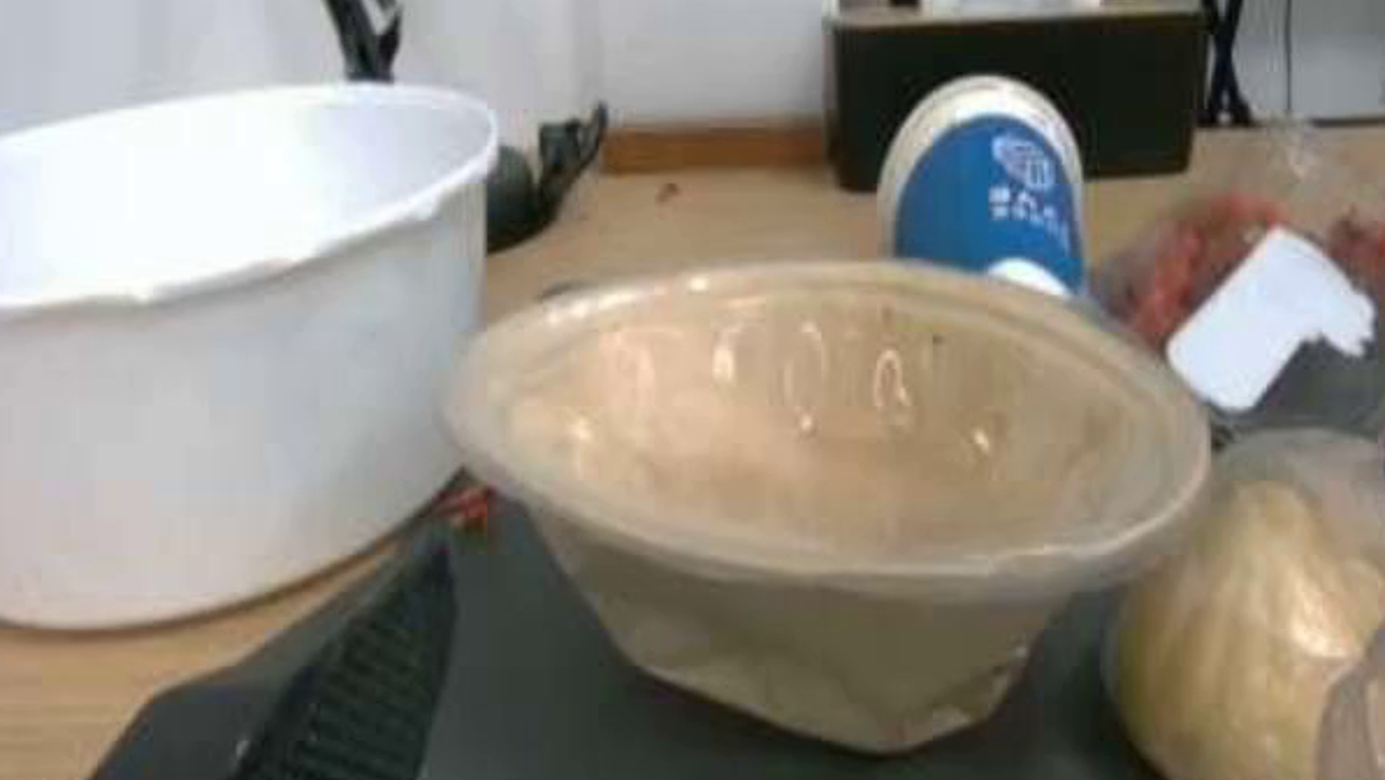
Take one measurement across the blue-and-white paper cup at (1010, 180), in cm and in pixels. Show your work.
Real size ≈ 7.9 cm
Edges: (886, 152), (1081, 196)
Apparent size = √((1081 − 886)² + (196 − 152)²) = 200 px
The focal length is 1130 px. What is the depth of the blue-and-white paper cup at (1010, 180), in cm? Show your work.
Distance from the camera = focal length × real size ÷ apparent size = 1130 × 7.9 ÷ 200 = 44.6 cm
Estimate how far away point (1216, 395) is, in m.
0.38
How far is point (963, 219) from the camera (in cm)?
41.3
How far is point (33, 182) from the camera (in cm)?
44.7
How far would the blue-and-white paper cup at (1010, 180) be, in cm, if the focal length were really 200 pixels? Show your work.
Distance from the camera = focal length × real size ÷ apparent size = 200 × 7.9 ÷ 200 = 7.9 cm
